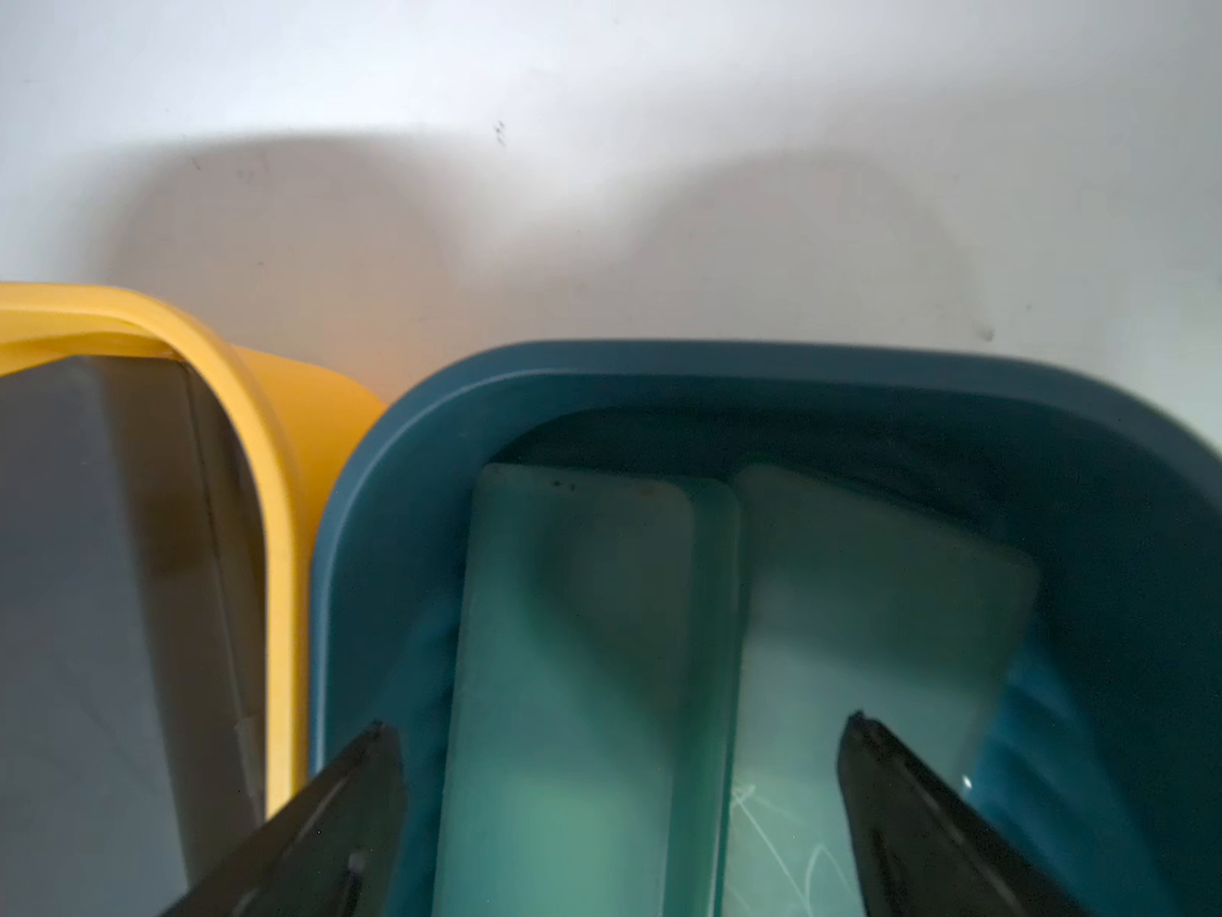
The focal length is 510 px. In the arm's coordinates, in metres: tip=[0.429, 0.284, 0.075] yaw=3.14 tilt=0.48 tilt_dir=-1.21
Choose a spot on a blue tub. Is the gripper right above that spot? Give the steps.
Blue tub: pixel (1179, 613)
Spot straight below the gripper: (657, 630)
Offset right in the image ≈ 0.092 m
Offset up in the image ≈ 0.027 m
Image right, in the arm's axes = (cos(yaw), sin(yaw)) = (cos(3.14), sin(3.14)) = (-1.000, 0.002)
Image up, in the arm's axes = (-sin(yaw), cos(yaw)) = (-0.002, -1.000)
Move = offset right × image right + offset up × image up = 0.092 × (-1.000, 0.002) + 0.027 × (-0.002, -1.000) = (-0.092, -0.027) m
Target = tip + move = (0.429, 0.284) + (-0.092, -0.027) = (0.337, 0.257) m
Distance to move = √((-0.092)² + (-0.027)²) = 0.096 m
Lined up (within 0.02 m)? 0.096 ≥ 0.02, so no
